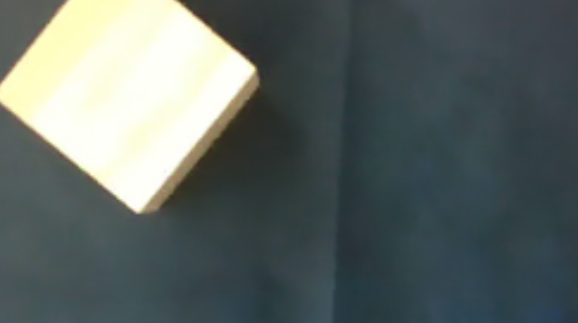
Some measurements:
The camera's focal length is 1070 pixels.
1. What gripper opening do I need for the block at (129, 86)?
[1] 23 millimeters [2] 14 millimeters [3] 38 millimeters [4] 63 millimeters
4
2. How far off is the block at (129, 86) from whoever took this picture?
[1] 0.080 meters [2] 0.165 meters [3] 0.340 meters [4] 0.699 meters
3
